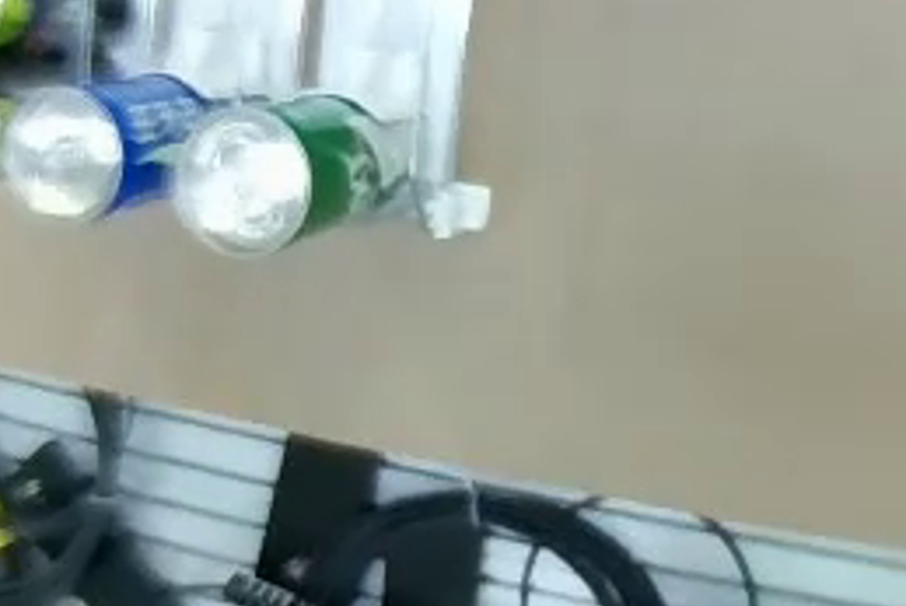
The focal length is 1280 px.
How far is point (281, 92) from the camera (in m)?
0.547
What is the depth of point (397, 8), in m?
0.530
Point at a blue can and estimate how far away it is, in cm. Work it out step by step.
Pixel: (89, 152)
Opposite edges: (98, 81), (116, 213)
Size in the image = √((116 - 98)² + (213 - 81)²) = 133 px
Real size ≈ 4.8 cm
Distance from the camera = focal length × real size / size in the image = 1280 × 4.8 / 133 = 46.2 cm
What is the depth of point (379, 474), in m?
0.750
